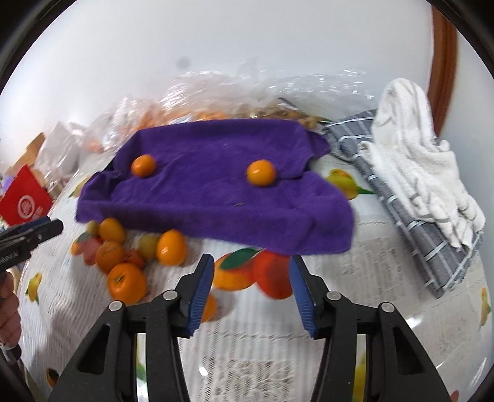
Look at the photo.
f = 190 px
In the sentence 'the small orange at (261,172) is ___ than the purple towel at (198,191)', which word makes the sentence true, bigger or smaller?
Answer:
Smaller
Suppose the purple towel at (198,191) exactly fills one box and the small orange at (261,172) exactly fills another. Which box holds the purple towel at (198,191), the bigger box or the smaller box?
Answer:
The bigger box
